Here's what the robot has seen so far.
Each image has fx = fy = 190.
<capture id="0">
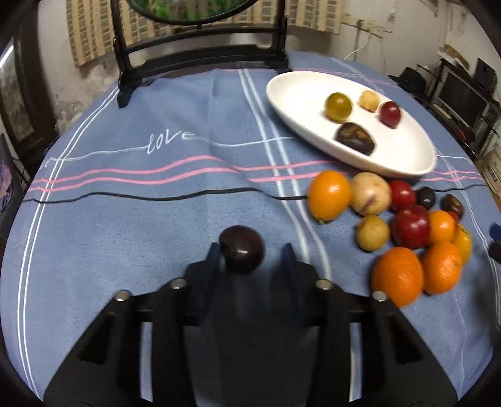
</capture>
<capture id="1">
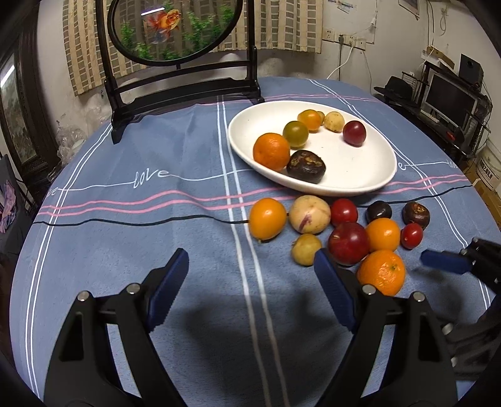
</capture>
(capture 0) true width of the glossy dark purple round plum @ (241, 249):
3 cm
